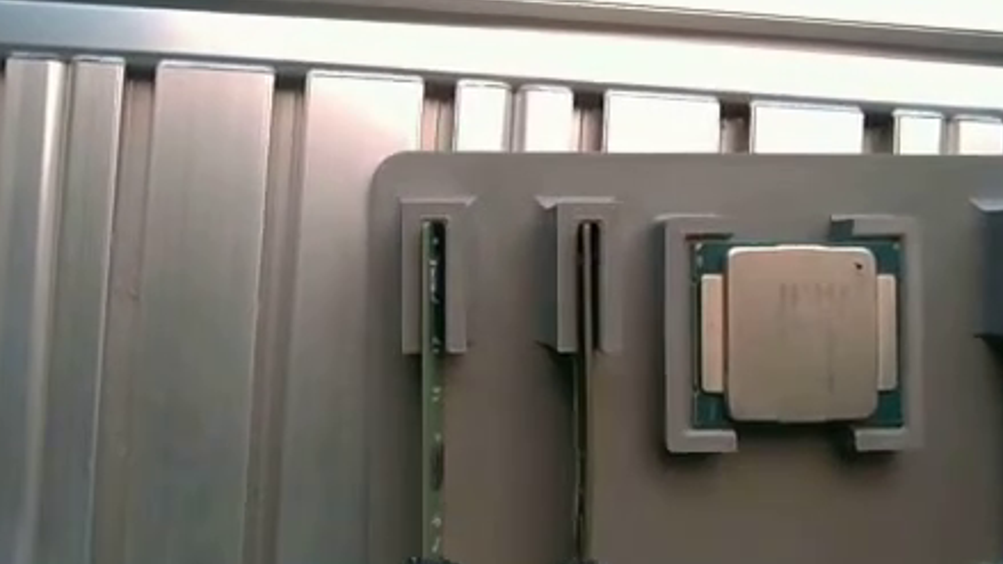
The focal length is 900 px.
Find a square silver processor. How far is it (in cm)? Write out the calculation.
Position in the image: (798, 297)
Edge pixels: (801, 245), (801, 421)
Span in pixels = 421 - 245 = 176 px
True span: about 4.3 cm
Distance = focal length * true span / span in pixels = 900 * 4.3 / 176 = 22.0 cm
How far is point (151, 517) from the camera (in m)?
0.233
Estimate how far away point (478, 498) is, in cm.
22.9
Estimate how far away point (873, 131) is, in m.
0.247
